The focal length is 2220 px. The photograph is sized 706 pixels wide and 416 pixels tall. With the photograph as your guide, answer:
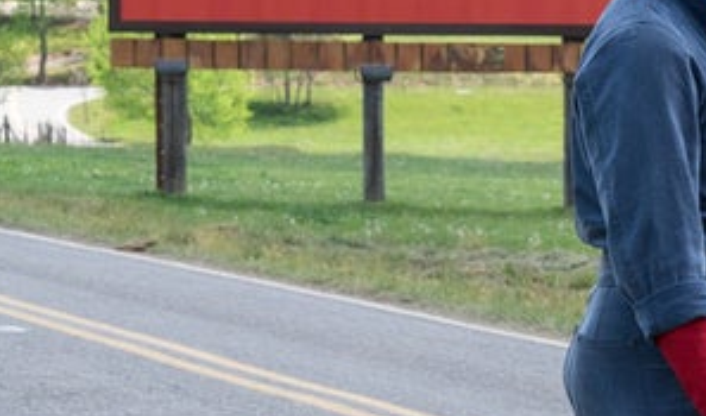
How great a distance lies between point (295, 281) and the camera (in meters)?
19.0

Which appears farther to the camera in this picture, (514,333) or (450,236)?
(450,236)

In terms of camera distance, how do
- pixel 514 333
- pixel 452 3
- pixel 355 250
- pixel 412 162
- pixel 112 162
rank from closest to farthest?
pixel 514 333, pixel 355 250, pixel 452 3, pixel 112 162, pixel 412 162

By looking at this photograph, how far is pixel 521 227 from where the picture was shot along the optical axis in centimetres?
2613

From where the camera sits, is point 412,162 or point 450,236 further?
point 412,162

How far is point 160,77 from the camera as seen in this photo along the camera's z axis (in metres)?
29.6

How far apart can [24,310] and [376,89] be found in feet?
48.3

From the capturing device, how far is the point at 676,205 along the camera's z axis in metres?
3.89

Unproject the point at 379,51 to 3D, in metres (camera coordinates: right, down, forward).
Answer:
(0.35, -2.09, 29.53)

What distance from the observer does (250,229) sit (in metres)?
24.4

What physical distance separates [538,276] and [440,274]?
899 millimetres

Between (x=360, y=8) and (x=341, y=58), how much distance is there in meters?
0.72

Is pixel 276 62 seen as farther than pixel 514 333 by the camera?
Yes

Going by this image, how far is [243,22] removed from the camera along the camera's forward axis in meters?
29.5

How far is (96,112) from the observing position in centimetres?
7889

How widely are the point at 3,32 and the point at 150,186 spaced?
135ft

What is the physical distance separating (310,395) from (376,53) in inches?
703

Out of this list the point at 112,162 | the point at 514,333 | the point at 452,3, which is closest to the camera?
the point at 514,333

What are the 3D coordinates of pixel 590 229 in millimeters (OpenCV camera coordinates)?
(451, 41, 4204)

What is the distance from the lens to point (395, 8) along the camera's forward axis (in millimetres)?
29279

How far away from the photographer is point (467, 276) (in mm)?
20117

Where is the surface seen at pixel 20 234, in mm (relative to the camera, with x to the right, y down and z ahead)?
(-3513, 276, 23435)

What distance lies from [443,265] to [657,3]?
676 inches
